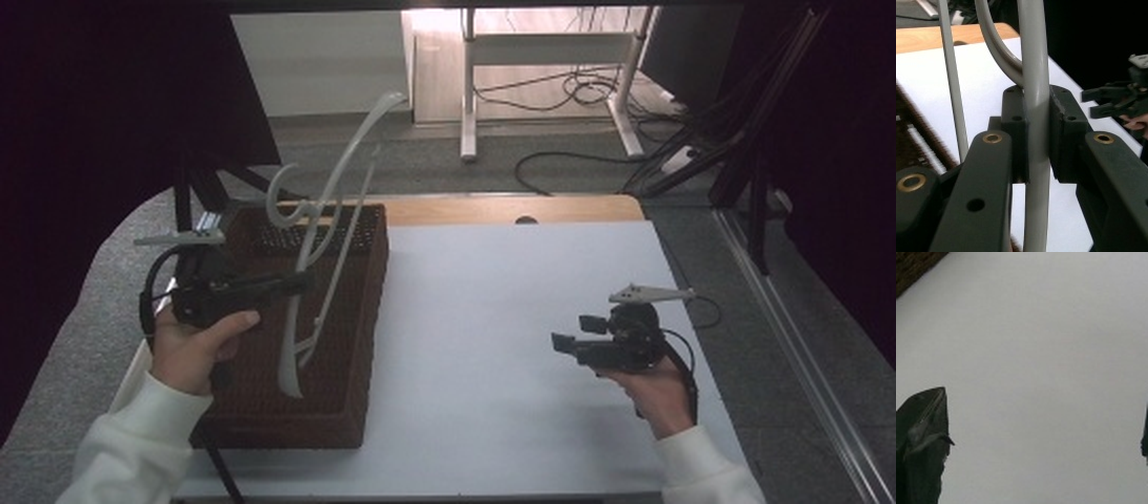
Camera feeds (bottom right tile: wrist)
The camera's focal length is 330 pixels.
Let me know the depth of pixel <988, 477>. ~21.4 centimeters
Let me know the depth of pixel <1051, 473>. ~20.4 centimeters
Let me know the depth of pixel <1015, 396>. ~24.5 centimeters
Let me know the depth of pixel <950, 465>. ~22.6 centimeters
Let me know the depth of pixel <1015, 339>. ~27.9 centimeters
